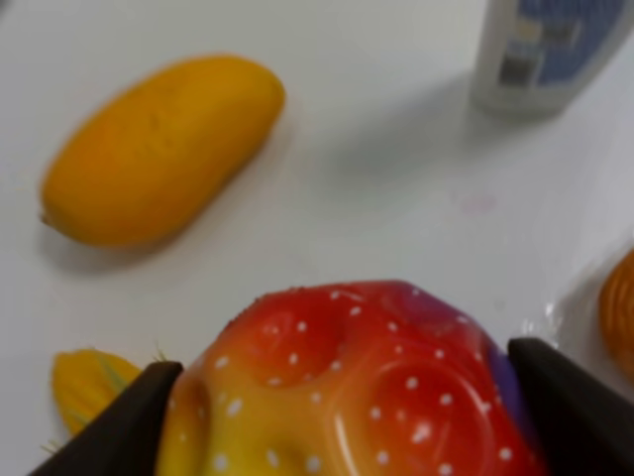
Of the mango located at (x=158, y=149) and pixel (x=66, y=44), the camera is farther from pixel (x=66, y=44).
